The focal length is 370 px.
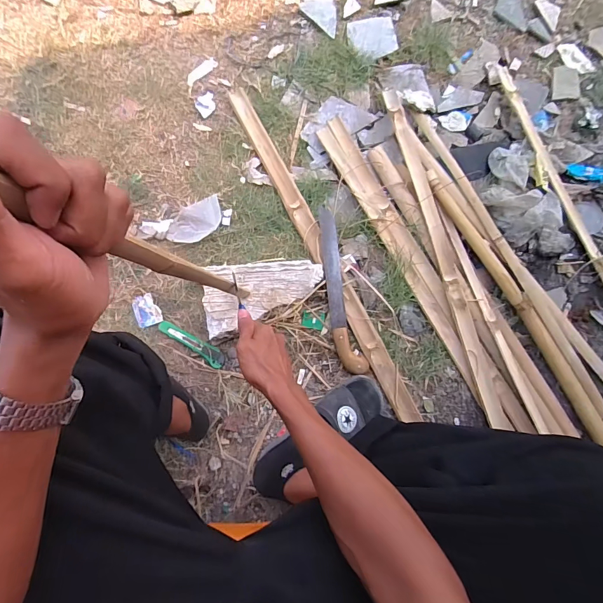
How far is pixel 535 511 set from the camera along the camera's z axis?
324 millimetres

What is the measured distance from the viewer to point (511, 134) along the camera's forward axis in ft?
2.780

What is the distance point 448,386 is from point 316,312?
285mm

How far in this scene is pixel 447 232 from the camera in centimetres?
76.0

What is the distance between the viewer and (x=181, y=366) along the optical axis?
2.275ft

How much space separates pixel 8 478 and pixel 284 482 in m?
0.406

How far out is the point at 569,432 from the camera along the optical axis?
2.241ft

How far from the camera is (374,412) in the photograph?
0.667m

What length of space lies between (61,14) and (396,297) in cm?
96.8

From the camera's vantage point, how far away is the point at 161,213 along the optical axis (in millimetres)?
756

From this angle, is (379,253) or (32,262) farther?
(379,253)

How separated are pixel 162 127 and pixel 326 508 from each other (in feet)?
2.610

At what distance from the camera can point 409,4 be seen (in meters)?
0.893

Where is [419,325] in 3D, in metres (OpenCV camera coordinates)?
(0.227, 0.049, 0.728)

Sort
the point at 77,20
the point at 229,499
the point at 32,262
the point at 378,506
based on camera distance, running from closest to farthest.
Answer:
the point at 32,262 < the point at 378,506 < the point at 229,499 < the point at 77,20

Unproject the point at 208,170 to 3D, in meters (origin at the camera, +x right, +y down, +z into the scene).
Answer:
(-0.198, -0.273, 0.778)

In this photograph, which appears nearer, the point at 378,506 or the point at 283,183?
the point at 378,506

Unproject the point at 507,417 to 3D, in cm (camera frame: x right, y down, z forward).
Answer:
(37.2, 21.3, 68.2)

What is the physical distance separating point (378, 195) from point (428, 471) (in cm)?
55.4

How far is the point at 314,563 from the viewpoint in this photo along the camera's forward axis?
338 millimetres

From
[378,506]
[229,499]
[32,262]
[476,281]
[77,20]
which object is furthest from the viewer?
[77,20]

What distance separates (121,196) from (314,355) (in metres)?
0.564
